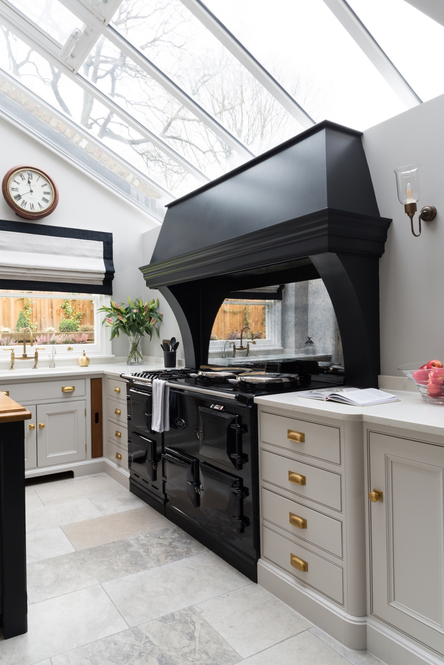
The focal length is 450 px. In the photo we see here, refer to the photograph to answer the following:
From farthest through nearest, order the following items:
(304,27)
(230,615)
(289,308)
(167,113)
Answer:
(167,113) > (289,308) > (304,27) > (230,615)

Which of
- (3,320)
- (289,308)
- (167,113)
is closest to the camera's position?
(289,308)

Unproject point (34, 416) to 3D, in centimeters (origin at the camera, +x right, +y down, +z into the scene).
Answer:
(-156, 70, 376)

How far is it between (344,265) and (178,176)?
2.40 metres

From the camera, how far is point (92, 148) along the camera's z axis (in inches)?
166

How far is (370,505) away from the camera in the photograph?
1.70m

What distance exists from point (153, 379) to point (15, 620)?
1.51 m

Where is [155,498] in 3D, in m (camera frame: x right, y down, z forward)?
(-0.46, 1.15, 3.13)

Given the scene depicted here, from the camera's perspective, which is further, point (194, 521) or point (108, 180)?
point (108, 180)

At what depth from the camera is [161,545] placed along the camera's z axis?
8.64ft

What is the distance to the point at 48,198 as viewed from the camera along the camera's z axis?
4.28 meters

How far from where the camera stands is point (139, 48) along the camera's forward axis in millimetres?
2969

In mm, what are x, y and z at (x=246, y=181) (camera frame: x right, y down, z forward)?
(148, -901, 2693)

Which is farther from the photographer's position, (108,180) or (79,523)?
(108,180)

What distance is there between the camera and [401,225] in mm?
2203

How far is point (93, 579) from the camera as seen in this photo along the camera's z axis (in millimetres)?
2266

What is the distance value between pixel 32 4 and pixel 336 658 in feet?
13.1

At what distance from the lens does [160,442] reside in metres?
3.00

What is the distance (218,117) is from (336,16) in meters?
1.19

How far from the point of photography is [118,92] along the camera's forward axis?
11.3 feet

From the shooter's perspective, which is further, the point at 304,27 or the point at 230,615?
the point at 304,27

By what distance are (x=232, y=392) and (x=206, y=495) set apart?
2.05 feet

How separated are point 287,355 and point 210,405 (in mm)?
697
